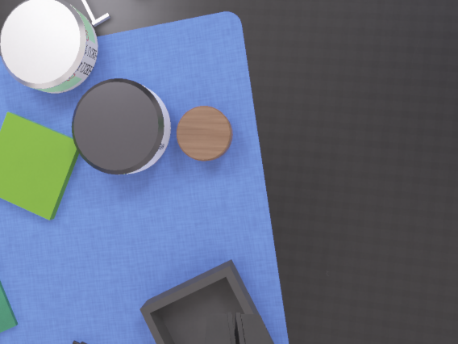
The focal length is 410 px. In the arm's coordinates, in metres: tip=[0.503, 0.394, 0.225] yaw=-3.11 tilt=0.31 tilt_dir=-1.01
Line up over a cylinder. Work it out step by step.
Cylinder: at (204, 133)
Where the gripper would land: (254, 204)
Offset right in the picture ≈ -0.044 m
Offset up in the picture ≈ 0.063 m
Picture right, in the arm's axes = (cos(yaw), sin(yaw)) = (cos(-3.11), sin(-3.11)) = (-1.000, -0.032)
Picture up, in the arm's axes = (-sin(yaw), cos(yaw)) = (0.032, -1.000)
Move = offset right × picture right + offset up × picture up = -0.044 × (-1.000, -0.032) + 0.063 × (0.032, -1.000) = (0.046, -0.062) m
New position = tip + move = (0.503, 0.394) + (0.046, -0.062) = (0.549, 0.332) m
Length of the move = √(0.046² + (-0.062)²) = 0.077 m
Lined up already (within 0.02 m)? 0.077 ≥ 0.02, so no
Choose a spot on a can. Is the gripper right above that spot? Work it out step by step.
Can: at (120, 127)
Where the gripper would land: (254, 204)
Offset right in the picture ≈ -0.116 m
Offset up in the picture ≈ 0.068 m
Picture right, in the arm's axes = (cos(yaw), sin(yaw)) = (cos(-3.11), sin(-3.11)) = (-1.000, -0.032)
Picture up, in the arm's axes = (-sin(yaw), cos(yaw)) = (0.032, -1.000)
Move = offset right × picture right + offset up × picture up = -0.116 × (-1.000, -0.032) + 0.068 × (0.032, -1.000) = (0.118, -0.064) m
New position = tip + move = (0.503, 0.394) + (0.118, -0.064) = (0.621, 0.330) m
Length of the move = √(0.118² + (-0.064)²) = 0.134 m
Lined up (within 0.02 m)? 0.134 ≥ 0.02, so no
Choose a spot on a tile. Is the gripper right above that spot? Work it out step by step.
Tile: at (30, 165)
Where the gripper would land: (254, 204)
Offset right in the picture ≈ -0.215 m
Offset up in the picture ≈ 0.032 m
Picture right, in the arm's axes = (cos(yaw), sin(yaw)) = (cos(-3.11), sin(-3.11)) = (-1.000, -0.032)
Picture up, in the arm's axes = (-sin(yaw), cos(yaw)) = (0.032, -1.000)
Move = offset right × picture right + offset up × picture up = -0.215 × (-1.000, -0.032) + 0.032 × (0.032, -1.000) = (0.216, -0.025) m
New position = tip + move = (0.503, 0.394) + (0.216, -0.025) = (0.719, 0.369) m
Length of the move = √(0.216² + (-0.025)²) = 0.217 m
Lined up (within 0.02 m)? 0.217 ≥ 0.02, so no
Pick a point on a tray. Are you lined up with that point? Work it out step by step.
Tray: at (196, 306)
Where the gripper would land: (254, 204)
Offset right in the picture ≈ -0.052 m
Offset up in the picture ≈ -0.094 m
Picture right, in the arm's axes = (cos(yaw), sin(yaw)) = (cos(-3.11), sin(-3.11)) = (-1.000, -0.032)
Picture up, in the arm's axes = (-sin(yaw), cos(yaw)) = (0.032, -1.000)
Move = offset right × picture right + offset up × picture up = -0.052 × (-1.000, -0.032) + (-0.094) × (0.032, -1.000) = (0.049, 0.096) m
New position = tip + move = (0.503, 0.394) + (0.049, 0.096) = (0.552, 0.490) m
Length of the move = √(0.049² + 0.096²) = 0.108 m
Lined up (within 0.02 m)? 0.108 ≥ 0.02, so no
